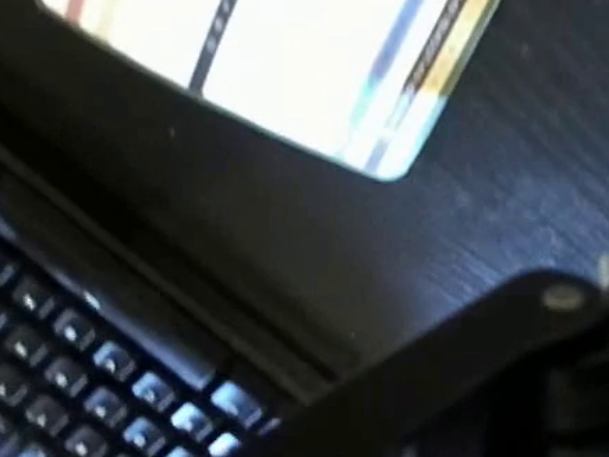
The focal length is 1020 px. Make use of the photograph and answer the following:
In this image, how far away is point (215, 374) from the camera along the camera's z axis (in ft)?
1.385

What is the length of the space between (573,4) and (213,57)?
0.431 ft

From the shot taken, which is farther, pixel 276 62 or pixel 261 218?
pixel 261 218

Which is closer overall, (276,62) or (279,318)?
(276,62)

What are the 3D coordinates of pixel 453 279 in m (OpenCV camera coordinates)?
(0.059, 0.021, 0.407)

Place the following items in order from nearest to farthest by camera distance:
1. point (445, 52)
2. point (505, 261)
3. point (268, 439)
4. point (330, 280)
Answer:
point (268, 439) < point (445, 52) < point (505, 261) < point (330, 280)

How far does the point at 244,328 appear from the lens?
43.1 centimetres

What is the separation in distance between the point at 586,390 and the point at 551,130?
26.0 cm

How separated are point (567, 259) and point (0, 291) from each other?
217mm

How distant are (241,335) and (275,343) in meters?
0.015

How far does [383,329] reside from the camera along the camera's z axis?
16.83 inches

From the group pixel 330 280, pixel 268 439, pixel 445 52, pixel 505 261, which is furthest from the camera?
pixel 330 280

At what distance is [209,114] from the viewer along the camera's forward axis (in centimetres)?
40.3

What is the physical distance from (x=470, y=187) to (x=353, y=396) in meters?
0.288

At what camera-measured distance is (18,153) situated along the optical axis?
0.415 metres

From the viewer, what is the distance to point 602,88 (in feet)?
1.158

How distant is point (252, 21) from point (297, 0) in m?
0.019

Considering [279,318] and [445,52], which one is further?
[279,318]

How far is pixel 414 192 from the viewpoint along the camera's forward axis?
0.395 meters

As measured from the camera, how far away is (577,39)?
34.8 cm

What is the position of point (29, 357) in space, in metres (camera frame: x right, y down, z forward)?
(-0.102, 0.048, 0.435)

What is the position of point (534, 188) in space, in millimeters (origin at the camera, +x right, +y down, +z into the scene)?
(86, -14, 379)

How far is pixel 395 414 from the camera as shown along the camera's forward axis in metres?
0.102
